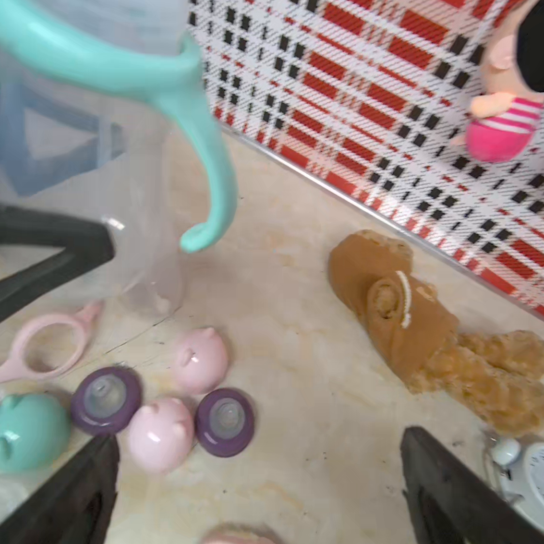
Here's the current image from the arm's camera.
[request] How wide is the pink cap at (199, 366) where the fingers would close on it?
(1) 6.3 cm
(2) 3.8 cm
[reply] 1
